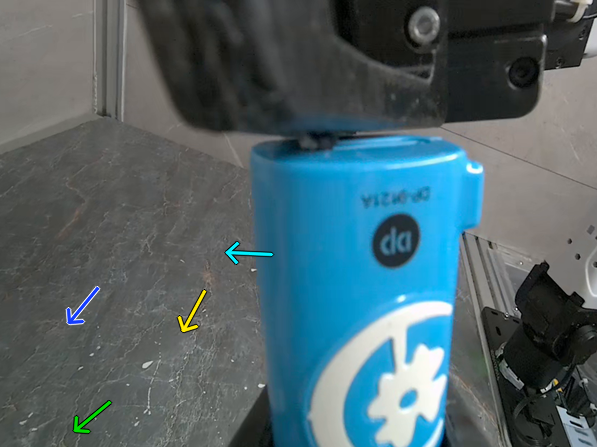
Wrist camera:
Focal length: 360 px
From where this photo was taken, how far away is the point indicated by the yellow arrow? about 40.9 cm
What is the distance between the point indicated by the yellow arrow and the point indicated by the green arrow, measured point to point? about 11.1 cm
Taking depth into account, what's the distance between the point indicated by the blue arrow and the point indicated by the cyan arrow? about 17.9 cm
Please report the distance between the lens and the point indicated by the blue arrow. about 39.1 cm
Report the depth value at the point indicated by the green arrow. about 32.2 cm
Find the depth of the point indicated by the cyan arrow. about 51.5 cm
